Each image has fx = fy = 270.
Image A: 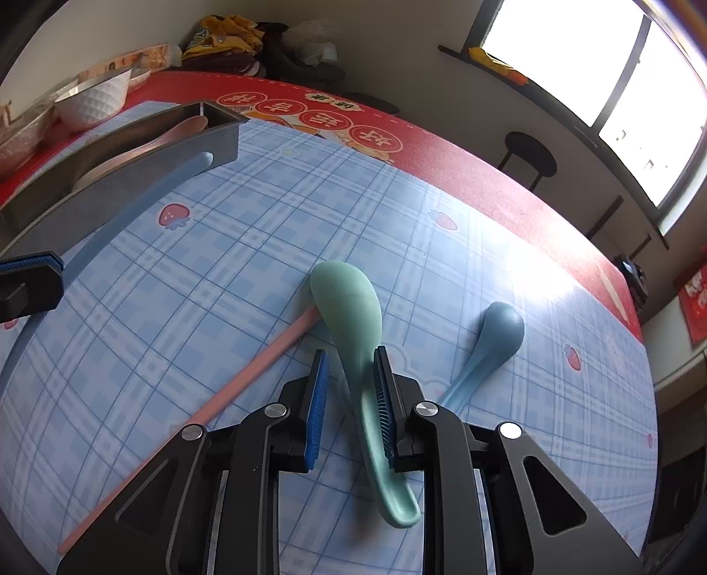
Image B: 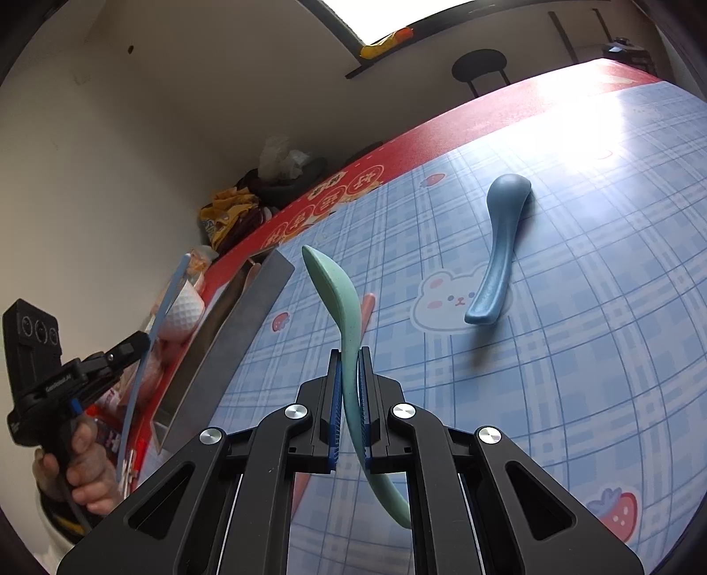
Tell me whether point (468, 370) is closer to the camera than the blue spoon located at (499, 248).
yes
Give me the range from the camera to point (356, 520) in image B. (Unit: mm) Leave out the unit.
103
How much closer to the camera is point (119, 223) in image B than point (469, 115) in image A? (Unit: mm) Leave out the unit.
127
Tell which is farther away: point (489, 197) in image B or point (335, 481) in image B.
point (489, 197) in image B
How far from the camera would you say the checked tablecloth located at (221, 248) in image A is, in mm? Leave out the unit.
155
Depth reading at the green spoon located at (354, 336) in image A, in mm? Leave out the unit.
127
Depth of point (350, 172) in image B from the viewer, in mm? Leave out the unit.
483
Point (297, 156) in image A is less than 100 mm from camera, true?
no
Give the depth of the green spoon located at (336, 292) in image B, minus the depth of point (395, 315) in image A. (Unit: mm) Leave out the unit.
-35
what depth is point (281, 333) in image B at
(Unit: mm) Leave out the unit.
263
